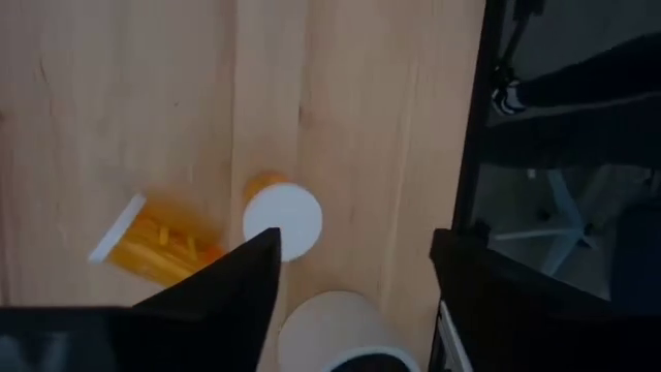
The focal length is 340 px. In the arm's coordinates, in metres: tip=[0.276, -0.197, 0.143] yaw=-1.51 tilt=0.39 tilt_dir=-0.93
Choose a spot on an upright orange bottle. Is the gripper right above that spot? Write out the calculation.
Upright orange bottle: at (281, 217)
Spot straight below the gripper: (303, 203)
Offset right in the picture ≈ -0.012 m
Offset up in the picture ≈ -0.007 m
Picture right, in the arm's axes = (cos(yaw), sin(yaw)) = (cos(-1.51), sin(-1.51)) = (0.061, -0.998)
Picture up, in the arm's axes = (-sin(yaw), cos(yaw)) = (0.998, 0.061)
Move = offset right × picture right + offset up × picture up = -0.012 × (0.061, -0.998) + (-0.007) × (0.998, 0.061) = (-0.008, 0.012) m
Target = tip + move = (0.276, -0.197) + (-0.008, 0.012) = (0.268, -0.185) m
Length of the move = √((-0.008)² + 0.012²) = 0.014 m
Lined up (within 0.02 m)? 0.014 < 0.02, so yes
